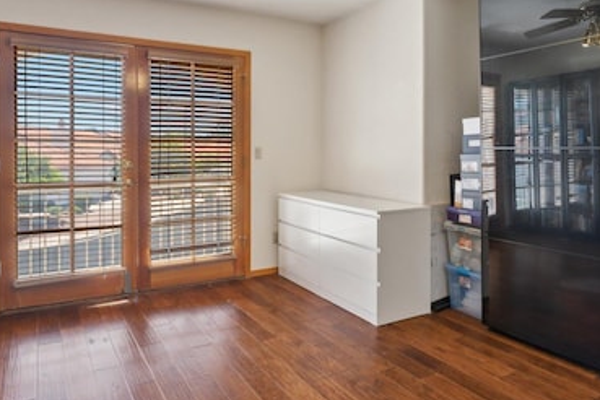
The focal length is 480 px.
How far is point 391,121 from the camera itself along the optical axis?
3972 mm

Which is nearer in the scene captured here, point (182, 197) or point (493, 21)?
point (493, 21)

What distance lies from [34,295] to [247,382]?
224 cm

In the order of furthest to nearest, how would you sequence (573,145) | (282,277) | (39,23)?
(282,277)
(39,23)
(573,145)

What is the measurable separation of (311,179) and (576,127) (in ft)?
9.50

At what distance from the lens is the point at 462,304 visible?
3.61 m

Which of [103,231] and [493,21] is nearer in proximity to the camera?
[493,21]

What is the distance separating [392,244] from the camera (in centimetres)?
343

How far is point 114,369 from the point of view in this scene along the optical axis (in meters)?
2.99

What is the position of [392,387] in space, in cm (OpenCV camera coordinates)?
(51, 99, 258)

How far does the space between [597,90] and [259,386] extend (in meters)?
2.44

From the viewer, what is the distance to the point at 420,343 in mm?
3116

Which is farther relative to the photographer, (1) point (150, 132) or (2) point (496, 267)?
(1) point (150, 132)

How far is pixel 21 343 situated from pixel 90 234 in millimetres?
995

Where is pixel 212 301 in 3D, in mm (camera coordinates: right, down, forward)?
(-695, 822, 4161)

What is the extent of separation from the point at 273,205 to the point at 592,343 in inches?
120

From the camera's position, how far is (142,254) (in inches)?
172

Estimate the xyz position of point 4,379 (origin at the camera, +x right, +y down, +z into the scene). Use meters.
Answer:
(-1.59, 0.96, 2.93)

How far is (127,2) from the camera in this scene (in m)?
4.12

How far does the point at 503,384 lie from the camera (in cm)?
254

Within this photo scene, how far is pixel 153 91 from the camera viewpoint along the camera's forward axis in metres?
4.27

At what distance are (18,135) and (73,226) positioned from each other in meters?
0.81

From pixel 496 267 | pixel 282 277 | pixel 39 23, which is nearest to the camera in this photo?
pixel 496 267
